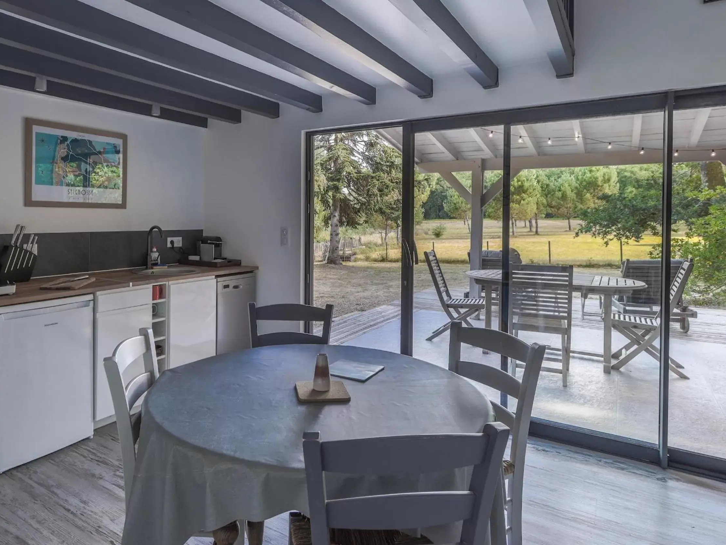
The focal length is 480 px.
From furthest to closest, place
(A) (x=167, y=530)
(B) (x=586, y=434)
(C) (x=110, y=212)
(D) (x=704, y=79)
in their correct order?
(C) (x=110, y=212), (B) (x=586, y=434), (D) (x=704, y=79), (A) (x=167, y=530)

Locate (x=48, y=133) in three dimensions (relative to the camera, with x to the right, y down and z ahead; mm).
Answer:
(-2284, -1008, 3538)

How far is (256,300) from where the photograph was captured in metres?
4.53

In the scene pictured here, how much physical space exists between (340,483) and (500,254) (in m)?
2.47

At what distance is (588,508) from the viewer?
248 centimetres

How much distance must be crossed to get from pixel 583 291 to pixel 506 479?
1709 mm

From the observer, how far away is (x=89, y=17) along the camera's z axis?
2.35 metres

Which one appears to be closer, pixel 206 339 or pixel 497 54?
pixel 497 54

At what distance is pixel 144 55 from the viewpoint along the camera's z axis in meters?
2.68

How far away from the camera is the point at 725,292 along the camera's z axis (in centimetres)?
284

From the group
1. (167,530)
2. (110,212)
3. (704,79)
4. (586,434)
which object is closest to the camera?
(167,530)

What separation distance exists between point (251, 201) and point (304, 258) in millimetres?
778

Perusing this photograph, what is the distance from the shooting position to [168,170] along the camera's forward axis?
4436 millimetres

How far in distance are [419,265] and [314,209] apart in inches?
43.3

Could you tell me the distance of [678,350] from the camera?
9.72 feet

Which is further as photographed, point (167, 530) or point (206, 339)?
point (206, 339)

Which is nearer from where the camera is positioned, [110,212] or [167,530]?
[167,530]

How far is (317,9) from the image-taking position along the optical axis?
91.2 inches

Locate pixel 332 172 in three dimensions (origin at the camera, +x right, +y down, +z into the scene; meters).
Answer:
(-0.25, -0.84, 4.10)

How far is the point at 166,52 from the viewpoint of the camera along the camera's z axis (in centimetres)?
278

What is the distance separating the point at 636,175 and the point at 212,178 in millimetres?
3619

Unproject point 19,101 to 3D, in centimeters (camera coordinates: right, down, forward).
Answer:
(-237, -118, 336)

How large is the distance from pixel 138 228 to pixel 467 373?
3298mm
